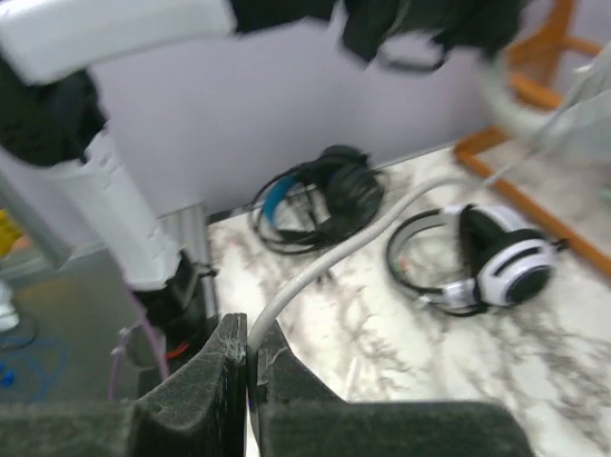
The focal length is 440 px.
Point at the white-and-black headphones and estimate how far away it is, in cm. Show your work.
Pixel: (509, 256)
Edge pixels: (387, 260), (554, 260)
Apparent size = 554 - 387 = 167 px
Physical size ≈ 21.0 cm
Depth = focal length × physical size / apparent size = 440 × 21.0 / 167 = 55.3 cm
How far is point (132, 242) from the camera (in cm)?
49.6
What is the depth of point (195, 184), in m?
0.83
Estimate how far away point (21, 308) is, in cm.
80.1
